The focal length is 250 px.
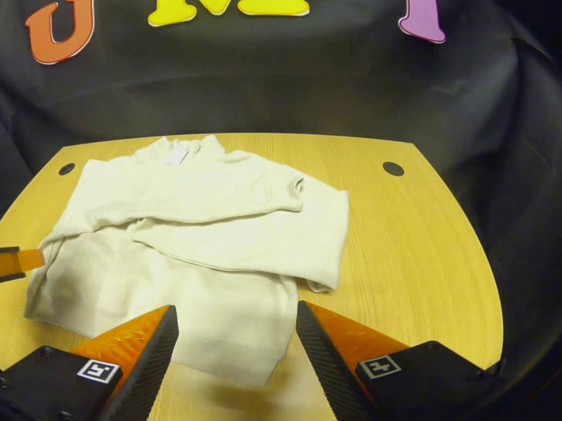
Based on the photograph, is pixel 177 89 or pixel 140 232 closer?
pixel 140 232

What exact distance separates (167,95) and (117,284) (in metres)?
0.55

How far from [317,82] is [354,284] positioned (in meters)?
0.52

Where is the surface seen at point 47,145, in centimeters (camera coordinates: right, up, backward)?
(-87.5, 29.3, -57.7)

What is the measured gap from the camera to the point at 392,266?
360 mm

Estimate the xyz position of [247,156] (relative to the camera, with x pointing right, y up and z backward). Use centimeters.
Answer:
(-7.2, 13.5, -52.1)

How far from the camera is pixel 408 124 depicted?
623 mm

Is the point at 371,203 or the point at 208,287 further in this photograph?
the point at 371,203

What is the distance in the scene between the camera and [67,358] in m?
0.05

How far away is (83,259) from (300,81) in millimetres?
635

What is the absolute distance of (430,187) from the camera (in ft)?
1.71

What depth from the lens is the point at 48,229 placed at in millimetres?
334

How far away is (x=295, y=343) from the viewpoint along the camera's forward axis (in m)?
0.27

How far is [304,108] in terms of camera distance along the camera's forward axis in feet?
1.97

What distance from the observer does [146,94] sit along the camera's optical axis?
0.52 m

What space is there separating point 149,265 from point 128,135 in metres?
0.56

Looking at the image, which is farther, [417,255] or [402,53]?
[402,53]
